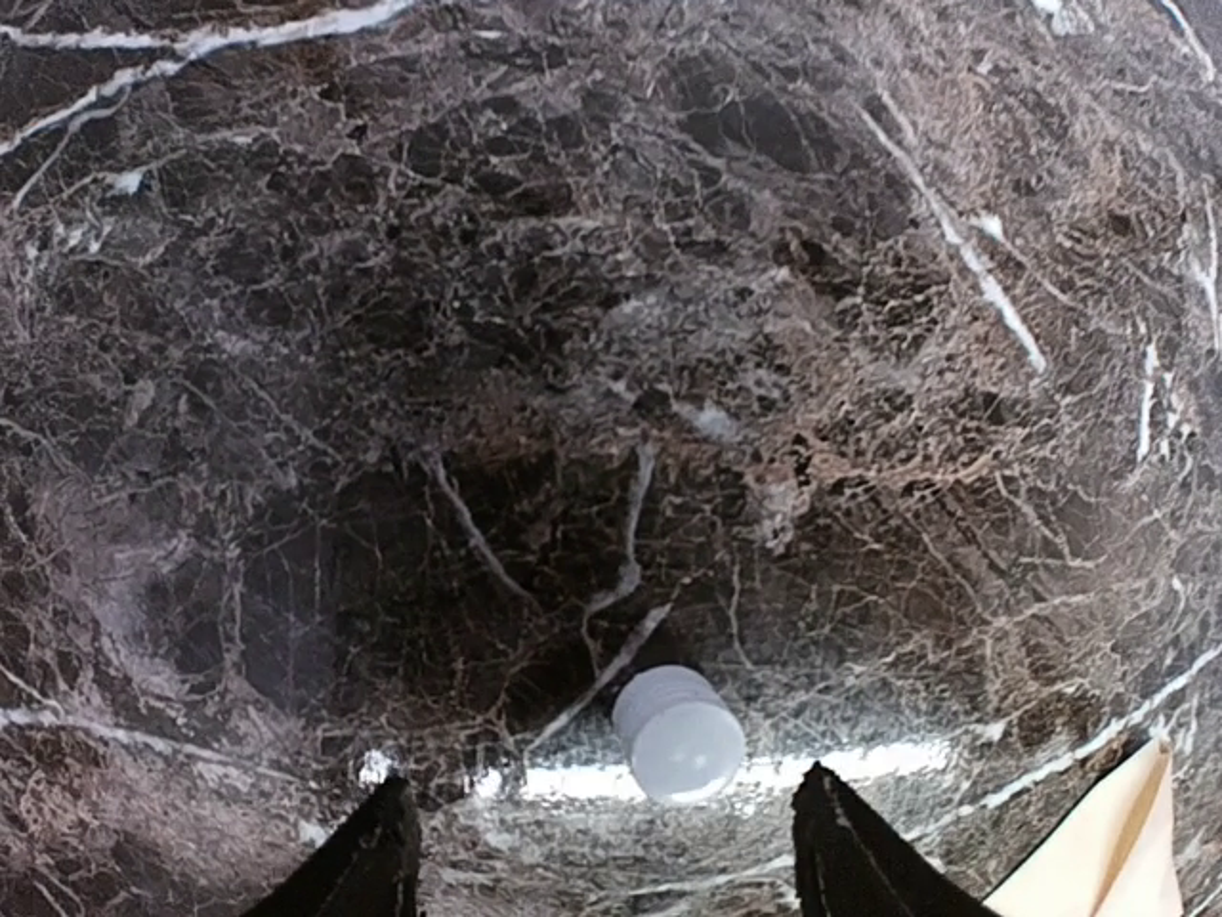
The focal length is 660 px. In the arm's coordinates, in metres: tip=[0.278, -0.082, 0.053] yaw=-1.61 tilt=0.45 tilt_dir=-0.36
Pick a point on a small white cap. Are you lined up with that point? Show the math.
Small white cap: at (684, 744)
Spot straight below the gripper: (579, 712)
Gap right in the picture ≈ 0.018 m
Gap up in the picture ≈ 0.000 m
Picture right, in the arm's axes = (cos(yaw), sin(yaw)) = (cos(-1.61), sin(-1.61)) = (-0.039, -0.999)
Picture up, in the arm's axes = (-sin(yaw), cos(yaw)) = (0.999, -0.039)
Move = gap right × picture right + gap up × picture up = 0.018 × (-0.039, -0.999) + 0.000 × (0.999, -0.039) = (-0.001, -0.018) m
Target = tip + move = (0.278, -0.082) + (-0.001, -0.018) = (0.277, -0.100) m
Length of the move = √((-0.001)² + (-0.018)²) = 0.018 m
Lined up (within 0.02 m)? 0.018 < 0.02, so yes
